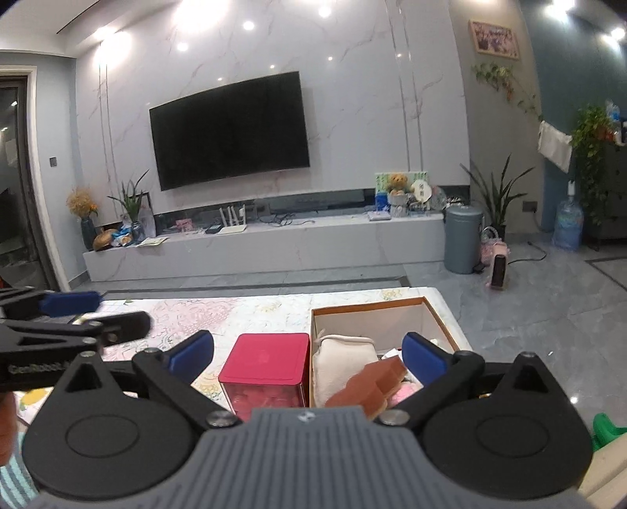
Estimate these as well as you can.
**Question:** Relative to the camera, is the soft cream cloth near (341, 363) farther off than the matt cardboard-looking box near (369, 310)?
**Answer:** No

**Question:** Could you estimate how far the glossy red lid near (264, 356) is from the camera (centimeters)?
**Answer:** 39 centimeters from the camera.

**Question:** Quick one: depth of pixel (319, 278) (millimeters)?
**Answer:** About 1828 millimeters.

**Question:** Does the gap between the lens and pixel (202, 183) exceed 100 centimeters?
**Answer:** Yes

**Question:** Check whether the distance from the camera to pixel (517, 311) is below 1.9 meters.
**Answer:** Yes

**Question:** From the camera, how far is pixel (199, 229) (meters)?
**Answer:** Its depth is about 2.16 meters.

